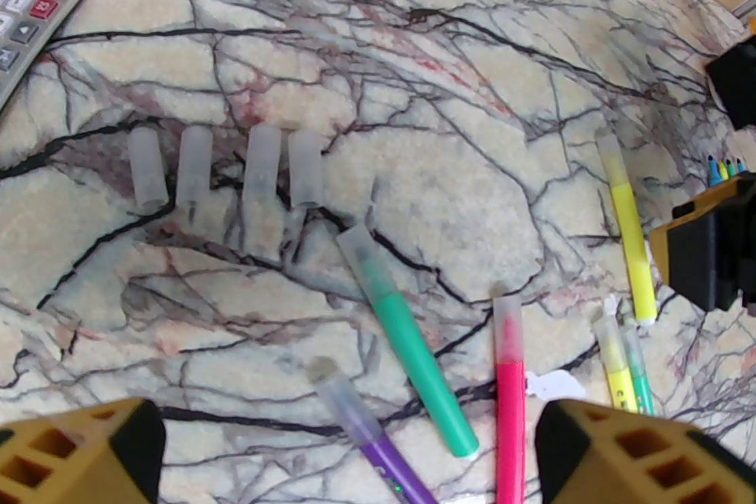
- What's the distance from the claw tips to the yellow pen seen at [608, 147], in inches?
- around 10.9in
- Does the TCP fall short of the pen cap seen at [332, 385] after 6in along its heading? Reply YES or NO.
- NO
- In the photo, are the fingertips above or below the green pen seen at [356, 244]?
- below
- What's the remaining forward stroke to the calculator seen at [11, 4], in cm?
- around 16.5cm
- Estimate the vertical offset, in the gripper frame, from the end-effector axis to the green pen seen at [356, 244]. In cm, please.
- down 3.2cm
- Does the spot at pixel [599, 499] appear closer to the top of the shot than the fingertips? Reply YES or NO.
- NO
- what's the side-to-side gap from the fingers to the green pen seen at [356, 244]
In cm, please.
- right 1.3cm
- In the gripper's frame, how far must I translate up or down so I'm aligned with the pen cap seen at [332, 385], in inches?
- down 3.1in
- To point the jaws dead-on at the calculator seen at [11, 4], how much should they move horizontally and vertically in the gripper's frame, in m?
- left 0.186m / up 0.102m
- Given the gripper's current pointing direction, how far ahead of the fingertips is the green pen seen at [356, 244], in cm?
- around 12.1cm
